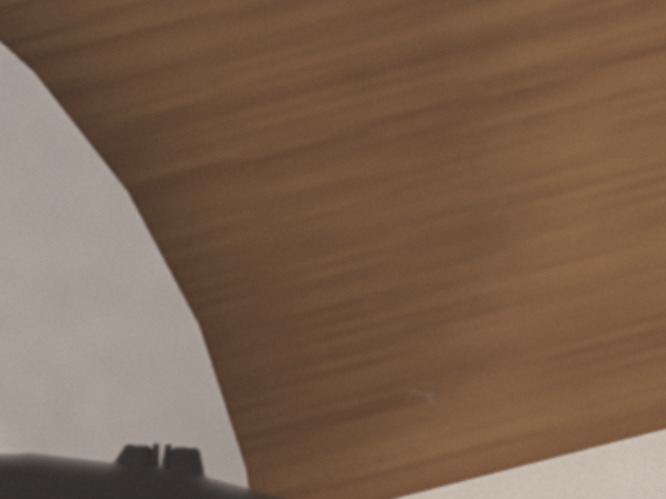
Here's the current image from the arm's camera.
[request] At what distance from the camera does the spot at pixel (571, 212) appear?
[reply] 0.144 m
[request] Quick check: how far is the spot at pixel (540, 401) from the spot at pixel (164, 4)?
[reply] 0.091 m
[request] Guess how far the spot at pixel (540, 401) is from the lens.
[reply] 0.146 m
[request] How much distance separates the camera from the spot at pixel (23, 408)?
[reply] 0.129 m
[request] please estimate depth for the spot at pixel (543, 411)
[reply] 0.146 m
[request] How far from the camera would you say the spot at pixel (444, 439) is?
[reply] 0.145 m
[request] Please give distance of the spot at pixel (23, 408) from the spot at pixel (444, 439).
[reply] 0.069 m
